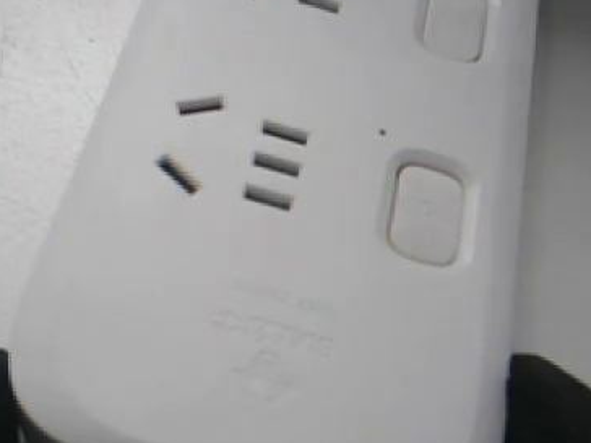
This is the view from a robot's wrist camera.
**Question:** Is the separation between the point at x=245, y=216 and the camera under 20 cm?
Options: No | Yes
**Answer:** Yes

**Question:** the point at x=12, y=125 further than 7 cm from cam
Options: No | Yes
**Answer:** Yes

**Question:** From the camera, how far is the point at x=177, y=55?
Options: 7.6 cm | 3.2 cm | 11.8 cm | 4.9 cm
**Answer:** 11.8 cm

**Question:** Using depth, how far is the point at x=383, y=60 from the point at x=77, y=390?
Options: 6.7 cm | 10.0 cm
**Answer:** 6.7 cm

